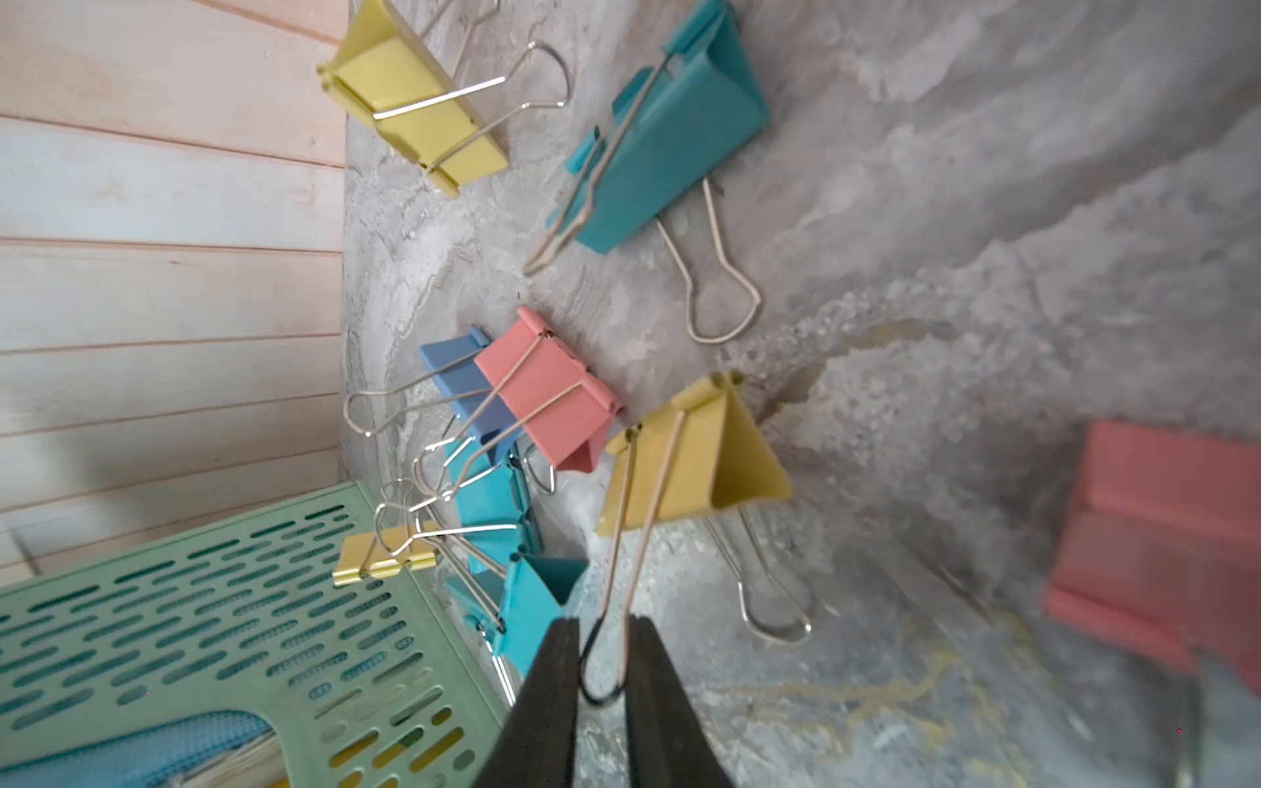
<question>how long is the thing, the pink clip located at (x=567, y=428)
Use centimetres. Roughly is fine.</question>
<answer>The estimate for the length of the pink clip located at (x=567, y=428) is 5 centimetres.</answer>
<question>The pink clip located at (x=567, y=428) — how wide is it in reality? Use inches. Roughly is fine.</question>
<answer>Edge to edge, the pink clip located at (x=567, y=428) spans 1 inch.</answer>
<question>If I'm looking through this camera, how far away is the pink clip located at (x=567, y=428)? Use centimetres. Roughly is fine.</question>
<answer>Looking through the camera, the pink clip located at (x=567, y=428) is about 13 centimetres away.</answer>
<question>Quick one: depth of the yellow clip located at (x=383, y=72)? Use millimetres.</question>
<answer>The distance between the lens and the yellow clip located at (x=383, y=72) is 114 millimetres.</answer>
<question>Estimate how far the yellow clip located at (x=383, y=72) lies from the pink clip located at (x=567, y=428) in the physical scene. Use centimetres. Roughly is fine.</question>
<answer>Measured point to point, the pink clip located at (x=567, y=428) and the yellow clip located at (x=383, y=72) are 10 centimetres apart.</answer>
